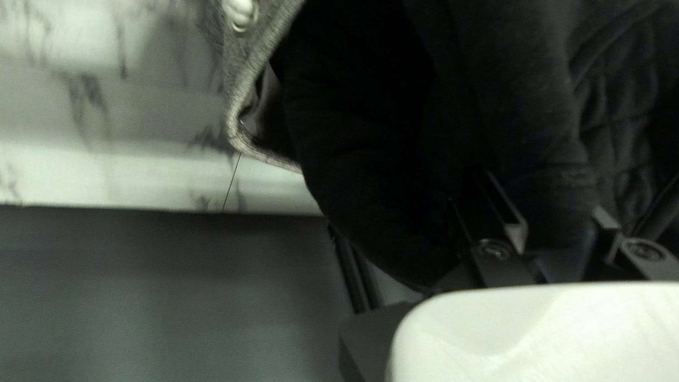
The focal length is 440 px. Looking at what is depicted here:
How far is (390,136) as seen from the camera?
17.3 centimetres

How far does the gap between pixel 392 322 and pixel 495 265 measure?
3.0 cm

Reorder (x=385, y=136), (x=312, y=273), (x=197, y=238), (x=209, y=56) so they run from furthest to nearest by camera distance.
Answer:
(x=312, y=273), (x=197, y=238), (x=209, y=56), (x=385, y=136)

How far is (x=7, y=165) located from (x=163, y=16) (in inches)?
7.65

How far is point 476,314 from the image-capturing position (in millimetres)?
75

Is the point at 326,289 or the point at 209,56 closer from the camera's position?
the point at 209,56

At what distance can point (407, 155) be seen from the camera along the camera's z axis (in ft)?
0.565

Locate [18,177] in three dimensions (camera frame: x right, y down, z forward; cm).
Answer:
(-27.8, -1.1, 37.5)

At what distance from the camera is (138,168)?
15.86 inches

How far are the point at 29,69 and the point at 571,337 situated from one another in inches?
14.31

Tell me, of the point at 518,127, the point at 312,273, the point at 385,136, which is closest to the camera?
the point at 518,127

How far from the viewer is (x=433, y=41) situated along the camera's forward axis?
0.470 feet

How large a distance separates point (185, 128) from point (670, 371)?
0.373 m

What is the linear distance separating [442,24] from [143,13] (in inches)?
9.34

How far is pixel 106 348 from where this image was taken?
367 mm

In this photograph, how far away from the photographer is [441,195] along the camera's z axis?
0.162m

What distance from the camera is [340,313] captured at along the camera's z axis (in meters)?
0.474

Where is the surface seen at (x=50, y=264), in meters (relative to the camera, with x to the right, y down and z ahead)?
(-0.259, 0.066, 0.388)

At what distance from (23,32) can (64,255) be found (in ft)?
0.669

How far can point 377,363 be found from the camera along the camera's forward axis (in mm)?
91

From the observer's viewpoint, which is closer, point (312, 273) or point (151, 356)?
point (151, 356)

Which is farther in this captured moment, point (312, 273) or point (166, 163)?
point (312, 273)

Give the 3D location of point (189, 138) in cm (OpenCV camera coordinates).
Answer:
(-13.5, -4.7, 39.0)
